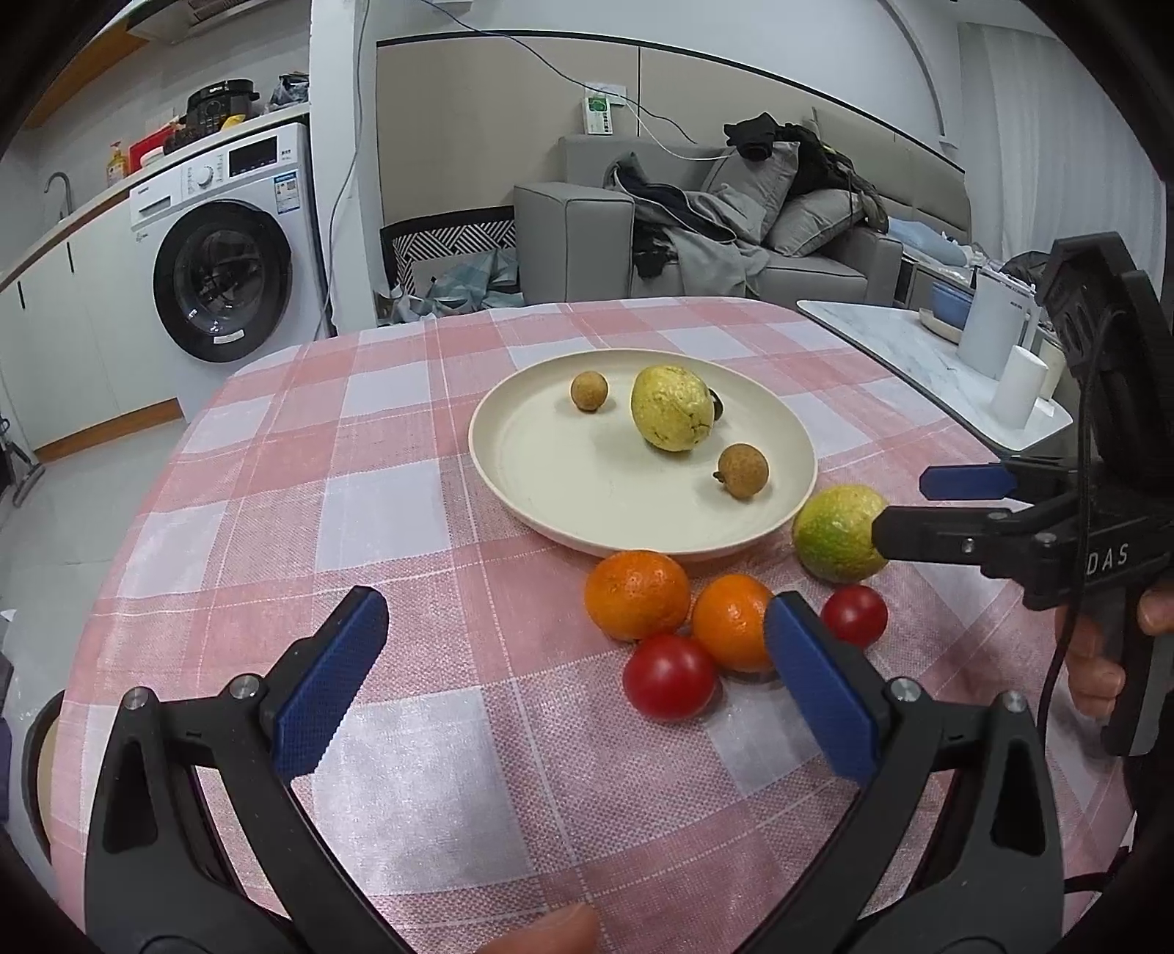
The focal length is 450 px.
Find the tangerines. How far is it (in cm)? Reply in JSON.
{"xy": [637, 595], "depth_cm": 14.7}
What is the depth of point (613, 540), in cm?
20.9
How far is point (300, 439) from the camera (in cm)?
28.0
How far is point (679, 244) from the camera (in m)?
1.094
